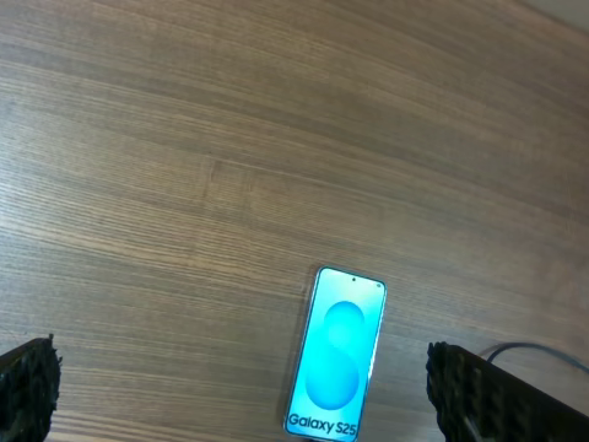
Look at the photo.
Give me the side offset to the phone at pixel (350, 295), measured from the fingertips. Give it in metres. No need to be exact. right: 0.09
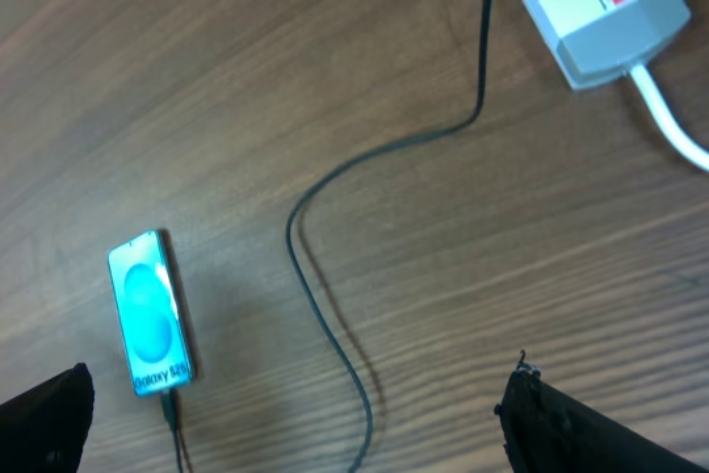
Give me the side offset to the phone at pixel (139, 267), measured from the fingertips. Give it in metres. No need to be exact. left: 0.15
